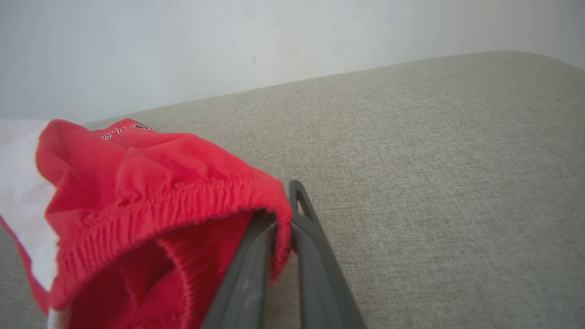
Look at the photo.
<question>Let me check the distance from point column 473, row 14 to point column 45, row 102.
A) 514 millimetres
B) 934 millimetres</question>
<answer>B</answer>
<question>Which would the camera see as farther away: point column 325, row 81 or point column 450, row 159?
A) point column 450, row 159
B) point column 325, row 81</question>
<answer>B</answer>
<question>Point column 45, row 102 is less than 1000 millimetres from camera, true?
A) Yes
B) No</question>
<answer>A</answer>
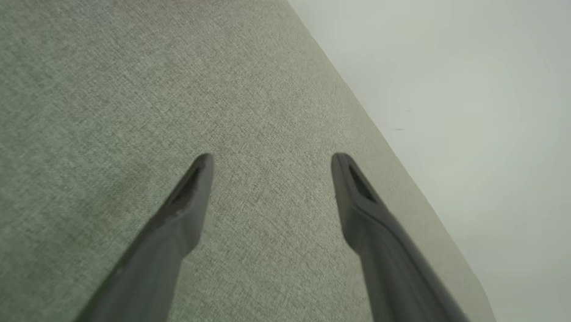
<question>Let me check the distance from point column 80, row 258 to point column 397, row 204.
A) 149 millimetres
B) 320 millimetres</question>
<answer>B</answer>
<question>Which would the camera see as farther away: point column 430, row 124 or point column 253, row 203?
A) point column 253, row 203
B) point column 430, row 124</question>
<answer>B</answer>
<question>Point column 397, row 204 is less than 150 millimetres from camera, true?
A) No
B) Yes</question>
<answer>A</answer>
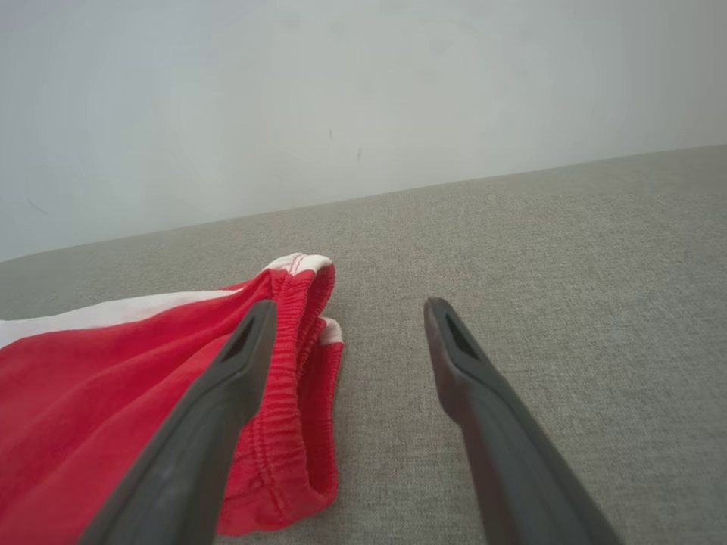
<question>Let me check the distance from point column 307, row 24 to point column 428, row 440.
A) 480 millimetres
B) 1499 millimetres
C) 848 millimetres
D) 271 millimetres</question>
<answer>A</answer>
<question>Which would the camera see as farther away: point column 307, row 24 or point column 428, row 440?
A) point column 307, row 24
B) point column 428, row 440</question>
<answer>A</answer>
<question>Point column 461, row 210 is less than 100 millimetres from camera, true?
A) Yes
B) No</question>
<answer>B</answer>
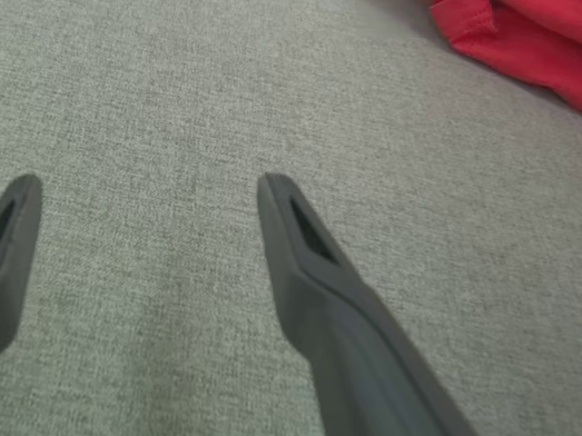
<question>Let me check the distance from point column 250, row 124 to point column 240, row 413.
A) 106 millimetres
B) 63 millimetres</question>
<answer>A</answer>
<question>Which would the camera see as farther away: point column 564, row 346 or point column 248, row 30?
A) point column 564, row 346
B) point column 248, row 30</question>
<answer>B</answer>
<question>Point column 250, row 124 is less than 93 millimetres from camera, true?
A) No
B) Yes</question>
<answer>A</answer>
